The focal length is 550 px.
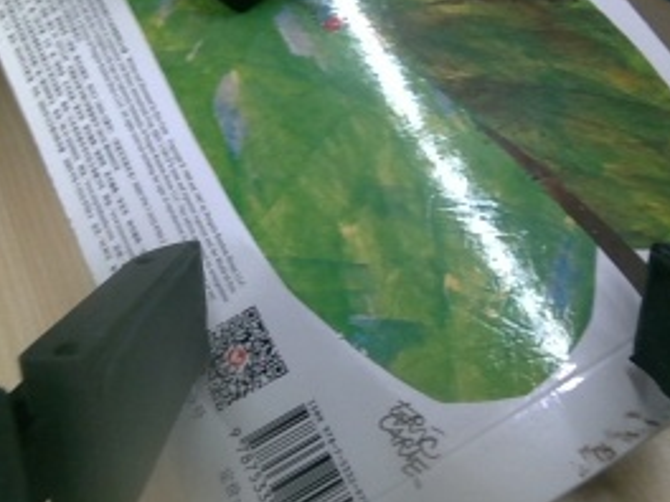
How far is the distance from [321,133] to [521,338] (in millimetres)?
51

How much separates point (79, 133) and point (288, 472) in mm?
77

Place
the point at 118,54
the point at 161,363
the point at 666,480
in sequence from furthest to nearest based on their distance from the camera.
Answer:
the point at 118,54 > the point at 666,480 > the point at 161,363

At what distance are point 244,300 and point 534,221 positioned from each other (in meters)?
0.056

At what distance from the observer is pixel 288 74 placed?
10.9 centimetres

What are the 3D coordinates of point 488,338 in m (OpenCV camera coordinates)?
(0.026, 0.015, 0.091)

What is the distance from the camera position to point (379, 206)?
9.8 centimetres

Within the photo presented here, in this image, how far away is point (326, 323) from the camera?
0.094 m

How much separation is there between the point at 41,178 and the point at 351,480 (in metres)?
0.149

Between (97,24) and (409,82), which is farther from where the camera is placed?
(97,24)

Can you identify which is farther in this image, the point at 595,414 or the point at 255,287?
the point at 255,287

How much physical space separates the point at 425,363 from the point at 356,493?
2.3 cm

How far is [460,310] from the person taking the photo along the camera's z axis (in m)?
0.092

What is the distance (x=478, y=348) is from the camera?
9.0 centimetres

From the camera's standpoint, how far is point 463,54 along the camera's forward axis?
0.354ft

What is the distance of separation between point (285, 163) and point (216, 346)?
0.035m

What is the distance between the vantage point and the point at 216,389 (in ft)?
0.305

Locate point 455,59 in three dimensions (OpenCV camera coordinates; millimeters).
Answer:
(24, -38, 108)

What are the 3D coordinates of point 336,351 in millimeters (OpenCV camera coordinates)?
(0, 17, 93)

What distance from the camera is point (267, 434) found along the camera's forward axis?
0.296 ft

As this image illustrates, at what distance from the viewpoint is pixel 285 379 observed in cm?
9.2

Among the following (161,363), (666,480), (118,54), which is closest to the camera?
(161,363)

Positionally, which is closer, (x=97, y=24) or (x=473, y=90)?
(x=473, y=90)
